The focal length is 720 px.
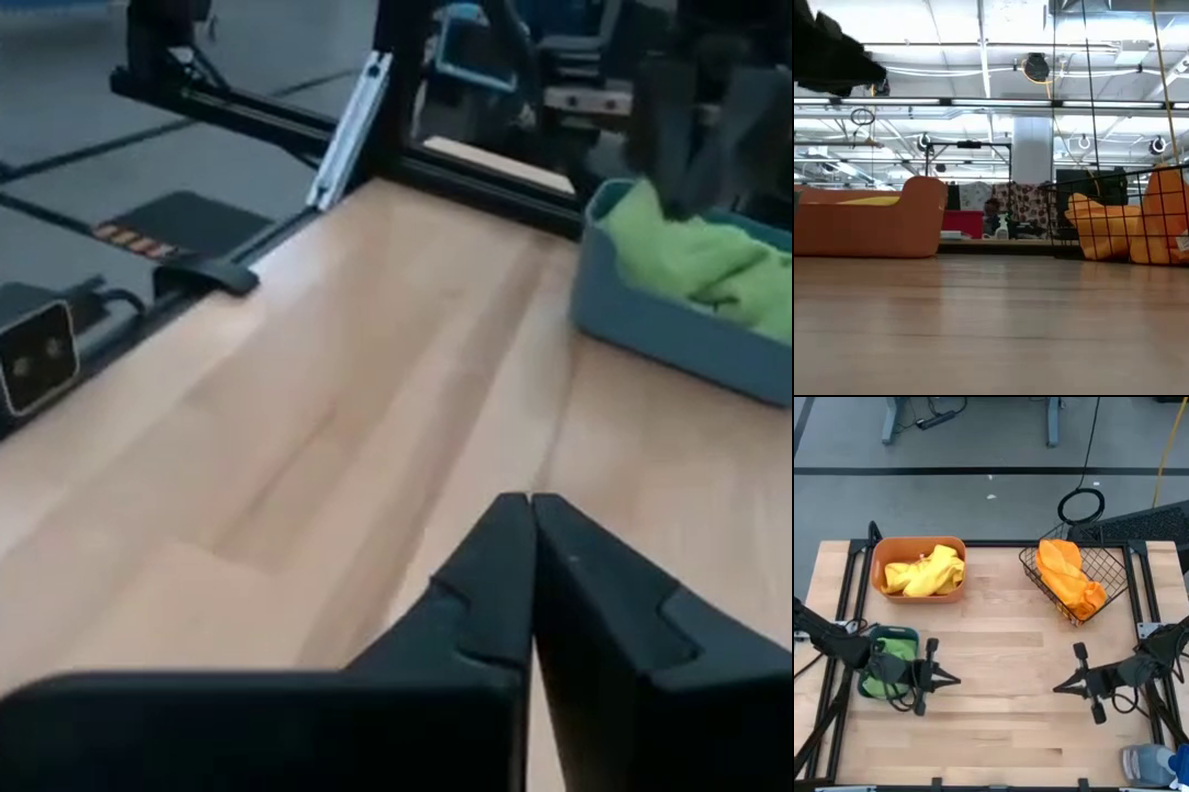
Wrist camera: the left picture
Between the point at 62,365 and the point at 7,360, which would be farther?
the point at 62,365

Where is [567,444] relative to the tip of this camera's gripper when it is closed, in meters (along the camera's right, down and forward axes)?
(0.073, 0.008, 0.277)

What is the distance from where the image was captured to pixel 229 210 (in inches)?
91.48

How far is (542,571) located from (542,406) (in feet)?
1.103

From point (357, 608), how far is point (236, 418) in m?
0.124

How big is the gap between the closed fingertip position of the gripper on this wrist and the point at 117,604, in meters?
0.201

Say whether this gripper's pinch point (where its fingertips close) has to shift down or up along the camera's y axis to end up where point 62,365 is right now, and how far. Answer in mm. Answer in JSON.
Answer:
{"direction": "up", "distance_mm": 32}

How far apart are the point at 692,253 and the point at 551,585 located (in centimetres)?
42.0

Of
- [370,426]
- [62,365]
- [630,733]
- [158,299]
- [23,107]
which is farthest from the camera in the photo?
[23,107]

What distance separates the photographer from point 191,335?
1.338 feet

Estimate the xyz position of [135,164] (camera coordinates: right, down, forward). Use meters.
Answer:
(-0.877, -0.788, 2.507)

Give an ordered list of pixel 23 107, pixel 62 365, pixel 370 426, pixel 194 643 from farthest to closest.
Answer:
pixel 23 107
pixel 370 426
pixel 62 365
pixel 194 643

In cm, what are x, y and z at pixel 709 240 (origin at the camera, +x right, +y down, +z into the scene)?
(20.7, -10.2, 45.3)

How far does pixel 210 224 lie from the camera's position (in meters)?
2.211

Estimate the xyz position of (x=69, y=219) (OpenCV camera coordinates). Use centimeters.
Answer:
(-92.2, -50.3, 211.6)

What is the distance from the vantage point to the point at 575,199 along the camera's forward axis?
0.636 meters

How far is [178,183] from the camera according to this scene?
2.439m

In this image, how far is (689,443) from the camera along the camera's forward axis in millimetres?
408

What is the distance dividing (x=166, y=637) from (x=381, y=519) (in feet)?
0.333

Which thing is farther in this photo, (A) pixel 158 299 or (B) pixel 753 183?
(A) pixel 158 299

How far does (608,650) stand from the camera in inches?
2.55

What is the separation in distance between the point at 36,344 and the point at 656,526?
0.296 m

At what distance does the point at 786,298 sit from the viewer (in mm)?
454

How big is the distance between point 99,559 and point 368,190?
0.441m

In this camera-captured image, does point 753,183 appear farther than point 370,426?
No

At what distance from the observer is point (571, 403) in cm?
42.0

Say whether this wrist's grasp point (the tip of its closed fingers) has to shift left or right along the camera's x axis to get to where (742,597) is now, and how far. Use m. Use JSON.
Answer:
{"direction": "right", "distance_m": 0.139}
